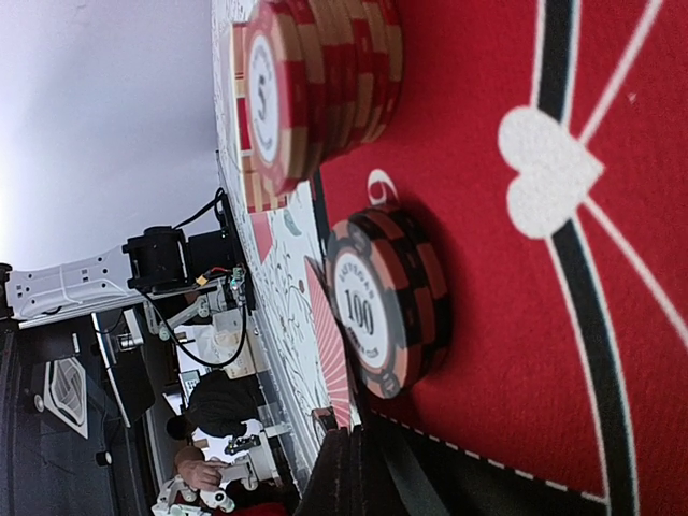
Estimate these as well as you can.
How far away from the viewer does the spot at 298,243 sit? Measure in millimeters. Tell me briefly.
Close to 170 millimetres.
How far is the spot at 108,305 from the spot at 466,119? Measure in millimeters. Tell me briefly.
About 864 millimetres apart.
Say the depth of the spot at 466,119. Measure in millimeters. Tell me briefly.
Roughly 50 millimetres from the viewpoint.
What depth does the camera see the spot at 108,305 at? Measure in millimeters. Tell me briefly.
About 702 millimetres from the camera.
